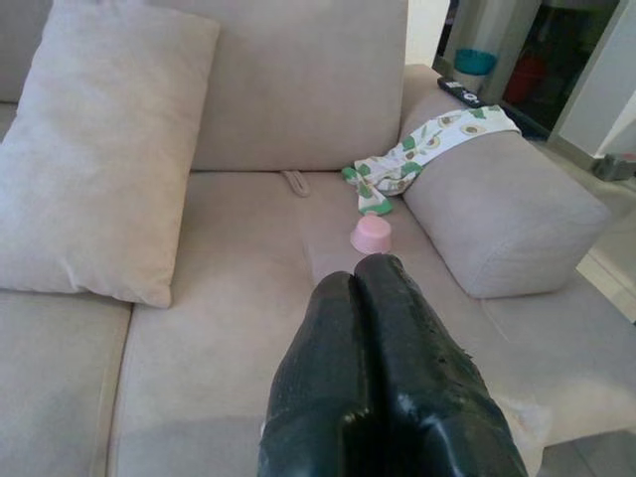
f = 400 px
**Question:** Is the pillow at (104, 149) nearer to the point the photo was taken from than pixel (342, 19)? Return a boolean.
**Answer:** true

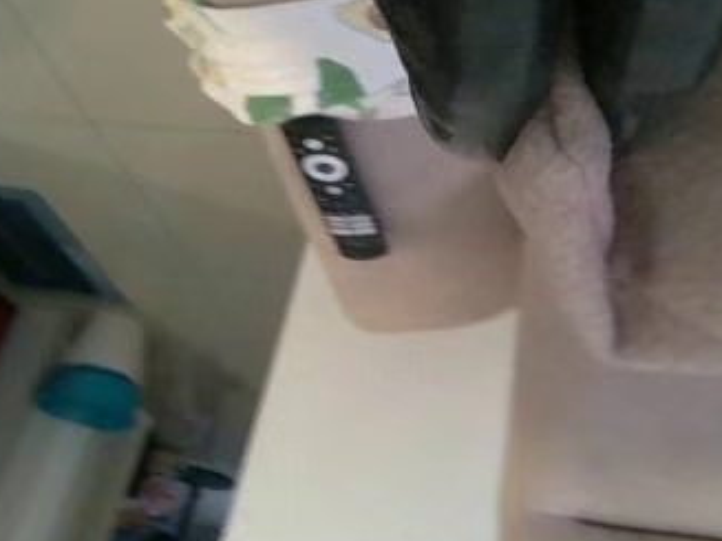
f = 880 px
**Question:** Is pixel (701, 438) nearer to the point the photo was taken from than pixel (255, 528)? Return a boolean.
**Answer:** true

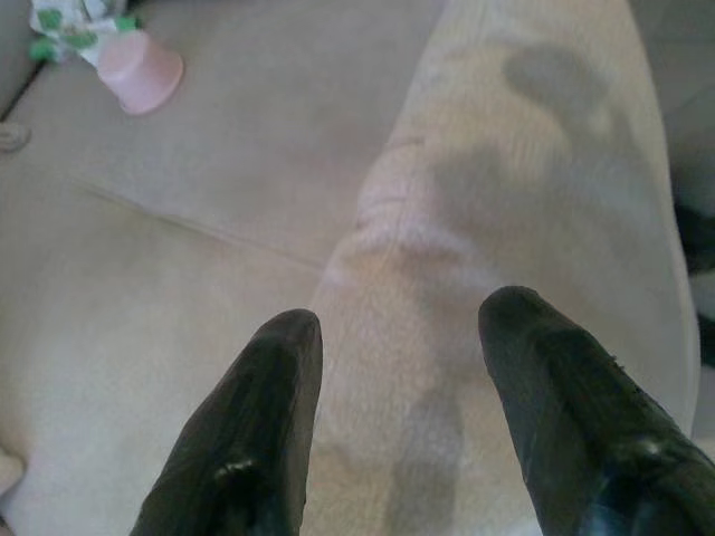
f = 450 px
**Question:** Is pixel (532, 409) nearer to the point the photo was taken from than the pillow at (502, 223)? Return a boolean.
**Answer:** true

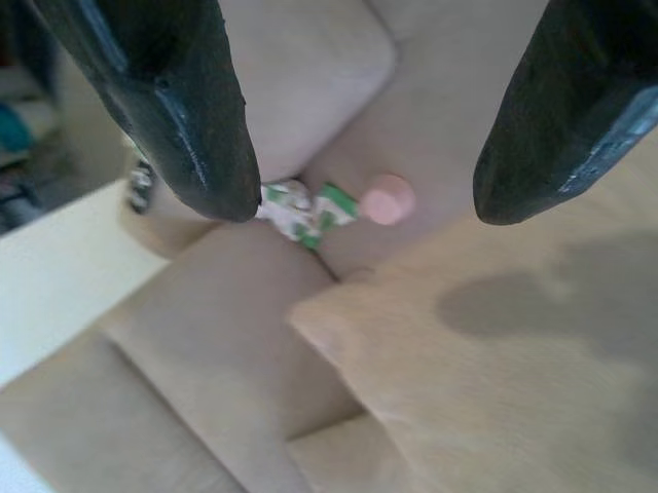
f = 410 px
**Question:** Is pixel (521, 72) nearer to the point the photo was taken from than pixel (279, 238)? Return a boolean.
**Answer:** true

